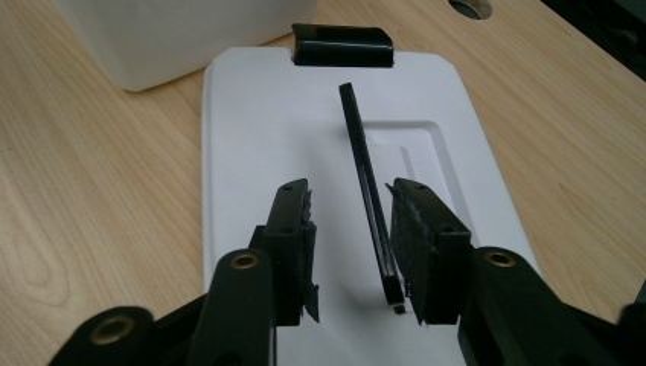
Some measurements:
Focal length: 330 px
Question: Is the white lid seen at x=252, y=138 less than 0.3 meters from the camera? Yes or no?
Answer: yes

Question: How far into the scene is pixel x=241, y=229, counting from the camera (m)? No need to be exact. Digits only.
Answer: 0.16

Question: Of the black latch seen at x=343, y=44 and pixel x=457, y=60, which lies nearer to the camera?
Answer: black latch seen at x=343, y=44

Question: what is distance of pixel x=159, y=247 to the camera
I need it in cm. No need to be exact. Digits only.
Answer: 18

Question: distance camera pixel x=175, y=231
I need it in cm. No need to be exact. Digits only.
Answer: 18

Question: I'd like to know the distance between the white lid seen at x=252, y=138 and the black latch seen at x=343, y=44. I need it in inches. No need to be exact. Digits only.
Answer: 3

